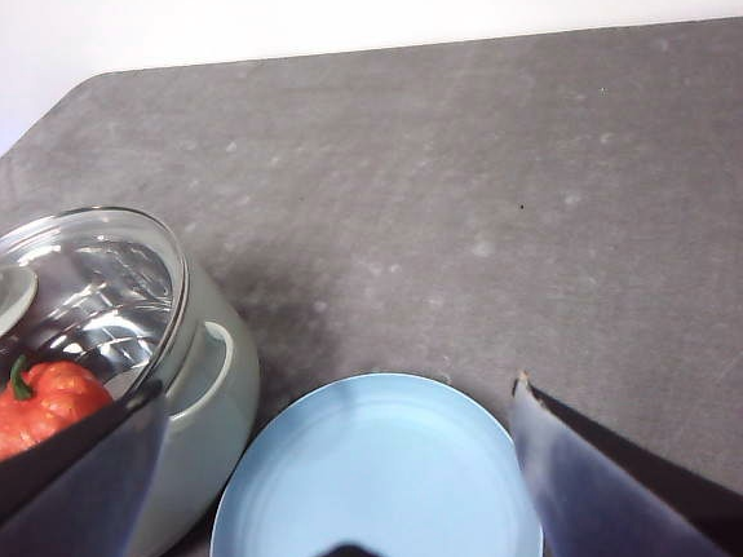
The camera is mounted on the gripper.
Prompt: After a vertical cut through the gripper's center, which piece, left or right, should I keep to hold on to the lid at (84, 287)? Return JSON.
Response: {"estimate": "left"}

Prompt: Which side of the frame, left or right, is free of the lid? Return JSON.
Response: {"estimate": "right"}

